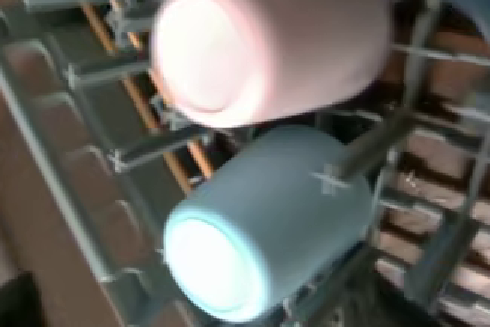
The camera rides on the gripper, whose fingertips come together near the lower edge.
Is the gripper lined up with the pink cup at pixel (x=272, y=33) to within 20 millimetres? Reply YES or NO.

NO

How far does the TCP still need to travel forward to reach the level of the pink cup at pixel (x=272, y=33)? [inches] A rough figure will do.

Roughly 4 inches.

